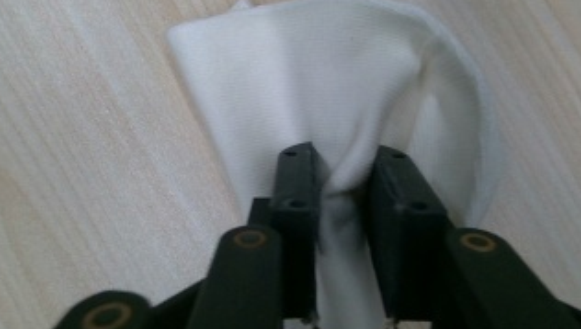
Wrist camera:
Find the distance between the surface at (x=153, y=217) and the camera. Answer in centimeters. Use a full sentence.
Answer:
The camera is separated from the surface at (x=153, y=217) by 11.5 centimeters.
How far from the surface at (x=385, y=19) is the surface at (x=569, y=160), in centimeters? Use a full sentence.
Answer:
From the surface at (x=569, y=160) to the surface at (x=385, y=19) it is 7.3 centimeters.
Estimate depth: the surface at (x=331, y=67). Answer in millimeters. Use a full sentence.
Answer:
Measured from the camera, the surface at (x=331, y=67) is 92 millimeters away.
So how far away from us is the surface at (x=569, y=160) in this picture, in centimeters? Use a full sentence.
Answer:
The range from the camera to the surface at (x=569, y=160) is 11.5 centimeters.
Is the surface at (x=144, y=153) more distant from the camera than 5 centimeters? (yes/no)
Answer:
yes
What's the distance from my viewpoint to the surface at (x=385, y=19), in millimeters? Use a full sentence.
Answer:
The surface at (x=385, y=19) is at a depth of 90 millimeters.
